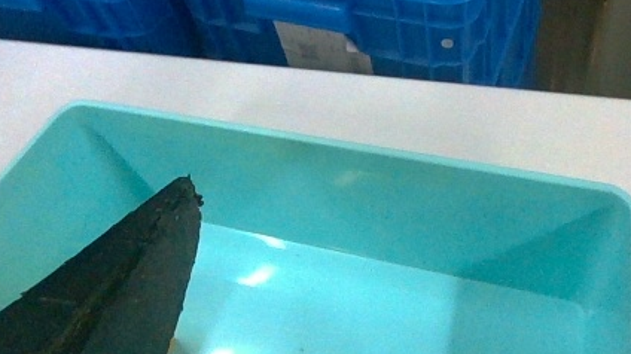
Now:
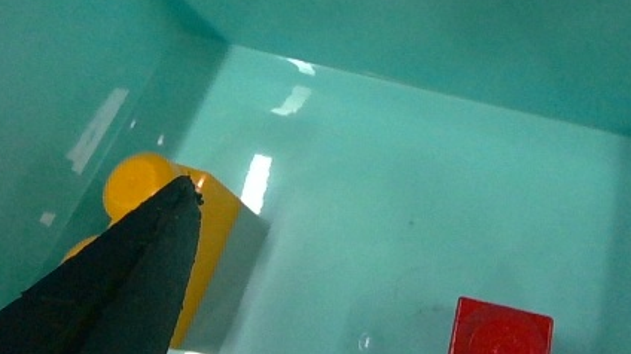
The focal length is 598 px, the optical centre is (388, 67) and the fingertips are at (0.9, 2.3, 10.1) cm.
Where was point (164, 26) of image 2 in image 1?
[129, 203]
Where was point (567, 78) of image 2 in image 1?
[414, 236]
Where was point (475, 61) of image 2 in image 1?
[351, 225]
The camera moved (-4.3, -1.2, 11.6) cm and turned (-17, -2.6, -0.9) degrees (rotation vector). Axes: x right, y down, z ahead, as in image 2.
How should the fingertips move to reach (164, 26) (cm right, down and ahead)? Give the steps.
Match in image 1: (129, 203)
Lens distortion: small
Corrected for the turn = (129, 203) rotated by (17, 2.6, 0.9) degrees = (165, 19)
Parallax in y = 19 − 26 = -7 px, too small to triangulate
Depth by eye ≈ 29.7 cm
Right of the camera = (x − centre x) × depth / focal length = (164 − 388) × 29.7 / 598 = -11.1 cm
Down from the camera = (y − centre y) × depth / focal length = (26 − 67) × 29.7 / 598 = -2.0 cm
From the fingertips = (right, down, depth) − fingertips = (-11.1, -2.0, 29.7) − (0.9, 2.3, 10.1) = (-12.0, -4.3, 19.6) cm
Is that point where the fingertips would close? no
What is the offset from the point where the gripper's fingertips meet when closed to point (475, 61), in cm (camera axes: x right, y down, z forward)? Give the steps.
Match in image 1: (351, 225)
Lens distortion: small
Corrected for the turn = (351, 225) rotated by (17, 2.6, 0.9) degrees = (378, 44)
Parallax in x = 378 − 475 = -97 px
Pixels from centre = 378 − 388 = -10 px
Depth = (focal length × move right − pixels from centre × move ahead) / parallax = (598 × (-4.3) − (-10) × 11.6) / (-97) = (-2571.4 − (-116)) / (-97) = -2455.4 / (-97) = 25.3 cm
Right of the camera = (x − centre x) × depth / focal length = (475 − 388) × 25.3 / 598 = 3.7 cm
Down from the camera = (y − centre y) × depth / focal length = (61 − 67) × 25.3 / 598 = -0.3 cm
From the fingertips = (right, down, depth) − fingertips = (3.7, -0.3, 25.3) − (0.9, 2.3, 10.1) = (2.8, -2.6, 15.2) cm
Is that point where the fingertips would close? no
